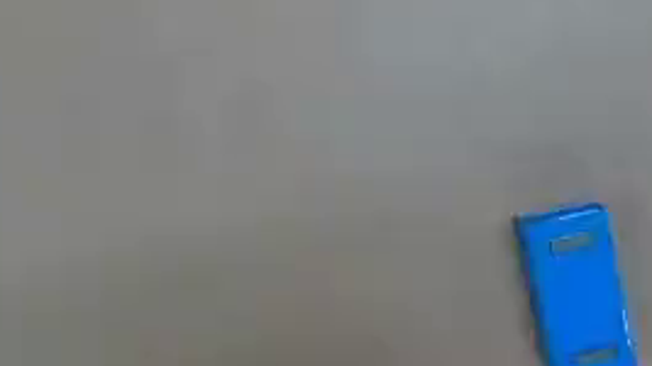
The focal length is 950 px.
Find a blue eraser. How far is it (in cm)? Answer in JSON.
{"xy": [567, 245], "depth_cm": 57.5}
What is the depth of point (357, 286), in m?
0.61
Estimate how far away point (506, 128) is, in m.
0.60
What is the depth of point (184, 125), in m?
0.60
